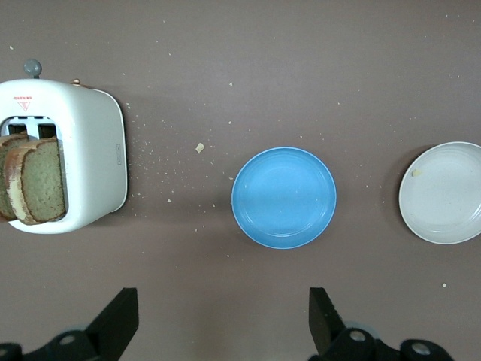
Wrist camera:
**Which is narrower when measured in real life, the toast slice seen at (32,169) or the blue plate seen at (284,187)?**
The toast slice.

**Answer down or up: on screen, which way is the toaster from the toast slice?**
Up.

**Using the wrist camera's axes, express the position of the blue plate seen at (284,187) relative to the toast slice seen at (32,169) as left/right, up/down and forward/back distances. No need to be exact.**
Right: 13 in, down: 1 in and forward: 8 in.

